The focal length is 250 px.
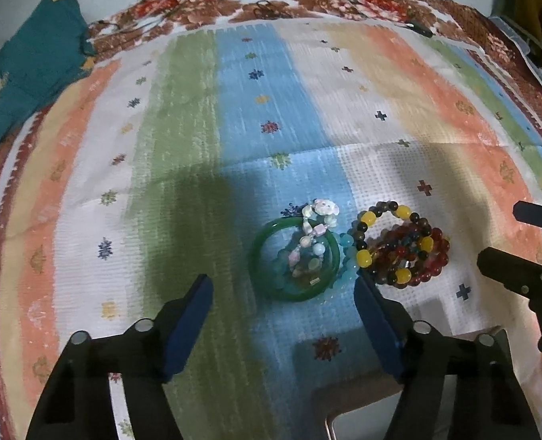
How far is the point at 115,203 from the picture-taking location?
224 millimetres

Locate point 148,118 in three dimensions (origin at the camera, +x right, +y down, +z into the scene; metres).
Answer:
(-0.166, -0.135, 0.280)

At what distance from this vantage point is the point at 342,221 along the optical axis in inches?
8.30

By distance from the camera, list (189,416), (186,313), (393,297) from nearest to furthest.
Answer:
1. (186,313)
2. (189,416)
3. (393,297)

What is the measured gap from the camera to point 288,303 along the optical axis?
184 mm

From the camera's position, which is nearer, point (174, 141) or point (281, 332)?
point (281, 332)

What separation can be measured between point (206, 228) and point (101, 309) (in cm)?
13.2

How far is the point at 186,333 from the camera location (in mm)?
86

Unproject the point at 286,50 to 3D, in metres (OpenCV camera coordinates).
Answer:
(0.022, -0.284, 0.340)

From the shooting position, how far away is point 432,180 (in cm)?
22.4

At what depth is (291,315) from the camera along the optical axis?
18.0cm

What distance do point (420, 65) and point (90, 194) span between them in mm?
581

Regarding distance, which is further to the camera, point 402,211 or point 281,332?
point 402,211

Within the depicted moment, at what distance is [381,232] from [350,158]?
8.4cm

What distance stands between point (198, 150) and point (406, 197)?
0.730ft

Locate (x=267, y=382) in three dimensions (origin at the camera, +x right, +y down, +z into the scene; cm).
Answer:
(-0.4, 12.2, 15.5)

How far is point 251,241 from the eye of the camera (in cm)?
20.7

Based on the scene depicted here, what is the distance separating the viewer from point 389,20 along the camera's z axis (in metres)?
0.445

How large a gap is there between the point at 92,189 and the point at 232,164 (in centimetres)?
17.5

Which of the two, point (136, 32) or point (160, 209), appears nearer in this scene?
point (160, 209)

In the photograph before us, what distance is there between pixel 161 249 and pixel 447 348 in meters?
0.214

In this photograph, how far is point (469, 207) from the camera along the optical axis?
0.209 m

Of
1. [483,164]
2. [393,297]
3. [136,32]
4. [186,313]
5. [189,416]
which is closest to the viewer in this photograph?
[186,313]
